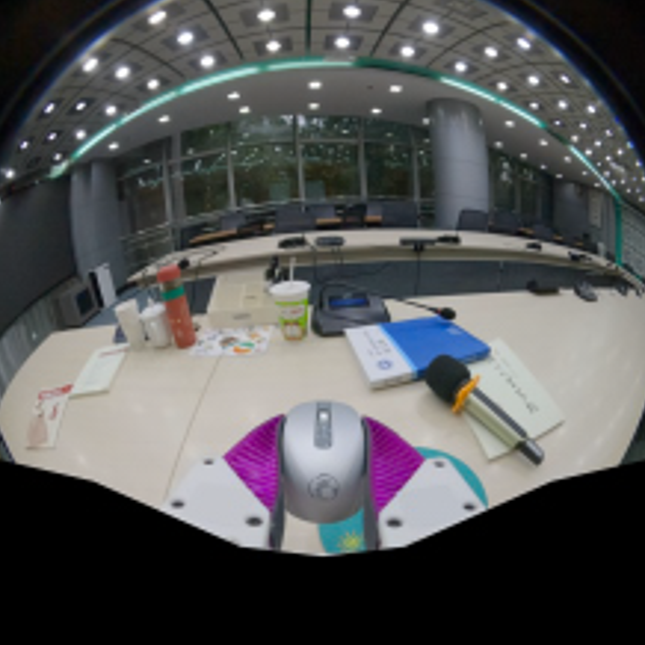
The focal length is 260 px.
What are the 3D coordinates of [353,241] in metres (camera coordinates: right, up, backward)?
(0.227, 0.594, -1.820)

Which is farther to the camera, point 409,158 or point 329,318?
point 409,158

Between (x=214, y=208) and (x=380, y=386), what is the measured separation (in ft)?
17.209

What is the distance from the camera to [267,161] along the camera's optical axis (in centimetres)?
432.8

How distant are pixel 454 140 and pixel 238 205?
4.175 metres

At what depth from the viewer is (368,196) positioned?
503.2 cm

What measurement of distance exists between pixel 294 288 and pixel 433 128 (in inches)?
175.65

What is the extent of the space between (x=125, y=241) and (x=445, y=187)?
628.5 centimetres

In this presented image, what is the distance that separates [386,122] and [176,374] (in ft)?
19.621

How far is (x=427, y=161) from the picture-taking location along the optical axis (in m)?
4.698

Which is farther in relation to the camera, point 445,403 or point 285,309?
point 285,309

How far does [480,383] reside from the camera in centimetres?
42.9

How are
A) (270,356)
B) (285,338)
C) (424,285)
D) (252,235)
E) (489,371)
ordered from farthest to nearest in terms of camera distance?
(424,285) > (252,235) > (285,338) > (270,356) > (489,371)

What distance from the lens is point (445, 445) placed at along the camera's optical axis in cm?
33.0

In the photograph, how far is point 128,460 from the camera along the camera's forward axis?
0.980ft

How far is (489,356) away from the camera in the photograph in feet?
1.611

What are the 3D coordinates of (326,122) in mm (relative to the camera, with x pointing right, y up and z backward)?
(89, 4067, -4096)

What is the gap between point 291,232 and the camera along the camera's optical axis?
256.5 cm

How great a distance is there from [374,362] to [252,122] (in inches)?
214.49

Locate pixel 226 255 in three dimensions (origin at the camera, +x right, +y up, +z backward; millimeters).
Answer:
(-697, 483, -1748)

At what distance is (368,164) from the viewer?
4679 mm

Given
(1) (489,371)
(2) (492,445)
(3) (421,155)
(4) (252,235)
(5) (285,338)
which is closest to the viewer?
(2) (492,445)

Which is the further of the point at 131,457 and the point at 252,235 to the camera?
the point at 252,235
